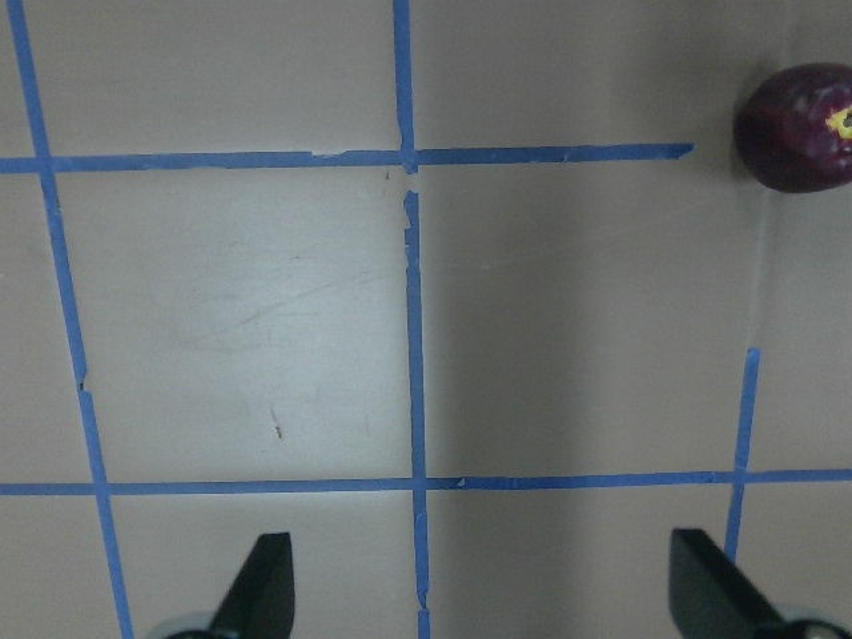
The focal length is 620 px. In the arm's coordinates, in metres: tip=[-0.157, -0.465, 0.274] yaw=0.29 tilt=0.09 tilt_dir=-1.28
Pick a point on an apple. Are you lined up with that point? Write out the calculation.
Apple: at (794, 123)
Where the gripper would land: (449, 323)
Gap right in the picture ≈ 0.194 m
Gap up in the picture ≈ 0.124 m
Picture right, in the arm's axes = (cos(yaw), sin(yaw)) = (cos(0.29), sin(0.29)) = (0.958, 0.286)
Picture up, in the arm's axes = (-sin(yaw), cos(yaw)) = (-0.286, 0.958)
Move = gap right * picture right + gap up * picture up = 0.194 * (0.958, 0.286) + 0.124 * (-0.286, 0.958) = (0.150, 0.174) m
Target = tip + move = (-0.157, -0.465) + (0.150, 0.174) = (-0.007, -0.291) m
Distance to move = sqrt(0.150^2 + 0.174^2) = 0.230 m
Lined up (within 0.02 m)? 0.230 >= 0.02, so no
